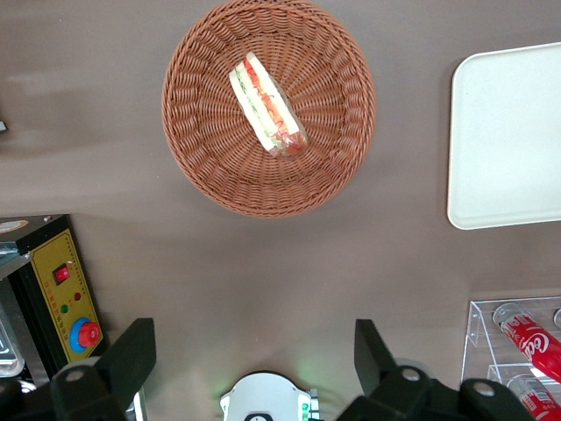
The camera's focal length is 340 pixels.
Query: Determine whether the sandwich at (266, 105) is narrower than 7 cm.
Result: Yes.
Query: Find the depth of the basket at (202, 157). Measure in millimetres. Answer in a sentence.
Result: In camera coordinates, the basket at (202, 157) has a depth of 519 mm.
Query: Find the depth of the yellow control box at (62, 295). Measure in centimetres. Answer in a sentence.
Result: From where the picture was taken, the yellow control box at (62, 295) is about 55.4 cm away.
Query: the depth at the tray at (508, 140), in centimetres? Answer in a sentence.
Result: The distance from the camera to the tray at (508, 140) is 51.4 cm.
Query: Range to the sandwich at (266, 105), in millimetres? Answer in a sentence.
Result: In camera coordinates, the sandwich at (266, 105) has a depth of 418 mm.
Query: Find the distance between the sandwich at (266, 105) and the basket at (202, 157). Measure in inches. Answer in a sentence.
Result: A straight line from the sandwich at (266, 105) to the basket at (202, 157) would be 5.9 in long.
